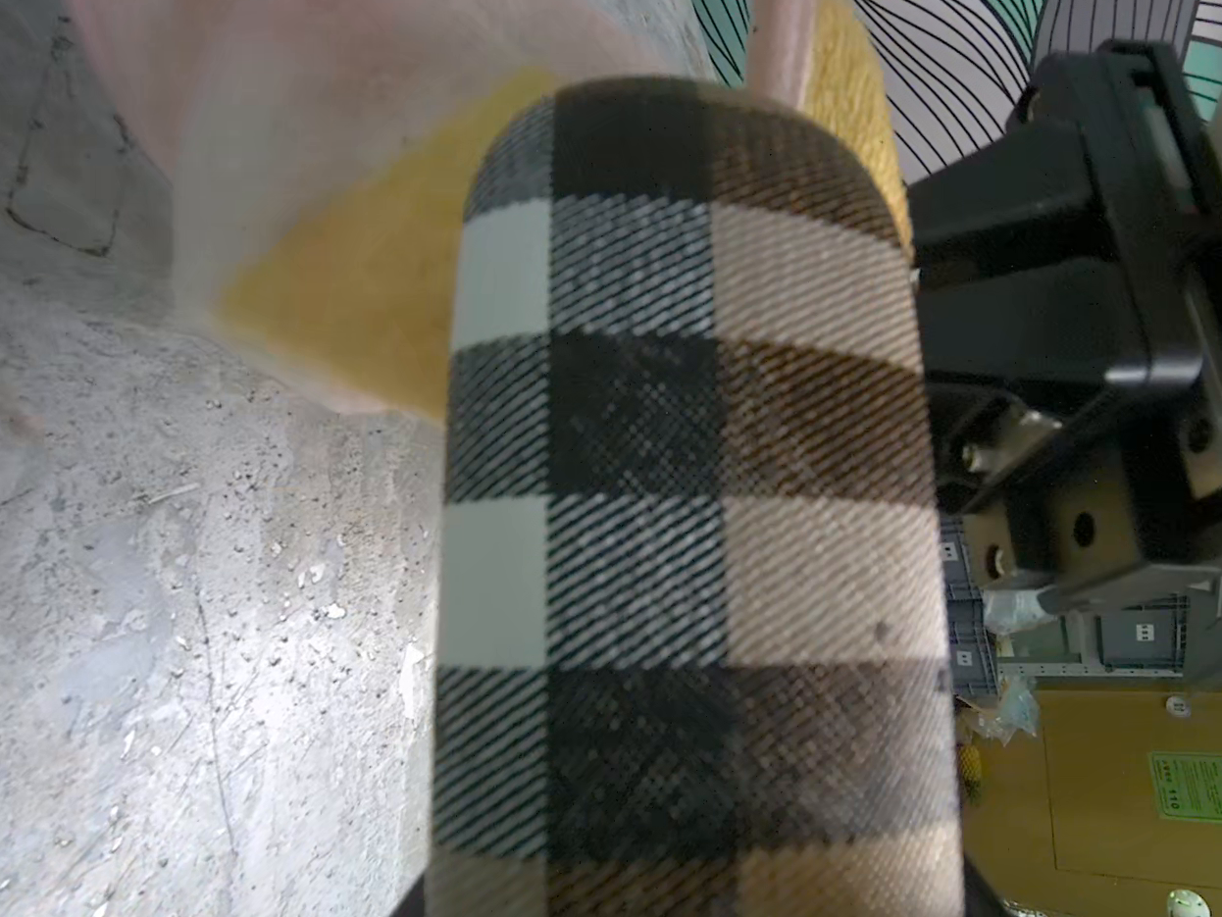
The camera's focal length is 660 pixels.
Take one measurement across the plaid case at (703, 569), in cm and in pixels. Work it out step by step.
True span ≈ 6.2 cm
Edge pixels: (442, 572), (939, 568)
Span in the image = √((939 - 442)² + (572 - 568)²) = 497 px
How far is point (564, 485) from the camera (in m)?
0.077
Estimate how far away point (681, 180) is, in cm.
8.2
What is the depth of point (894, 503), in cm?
8.2
